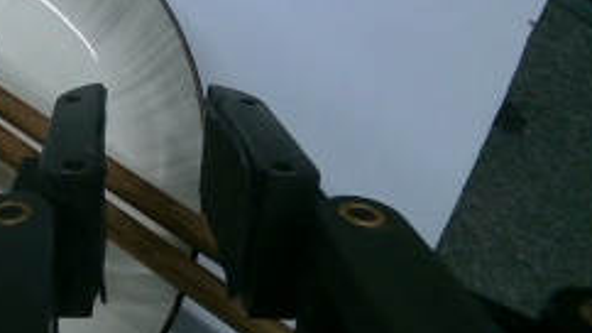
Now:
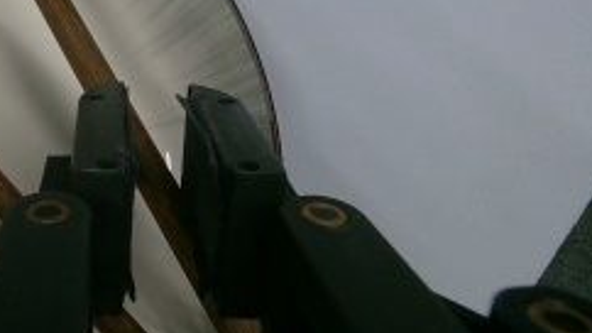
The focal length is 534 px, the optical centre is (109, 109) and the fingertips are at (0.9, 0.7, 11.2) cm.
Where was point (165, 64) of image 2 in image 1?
[116, 74]
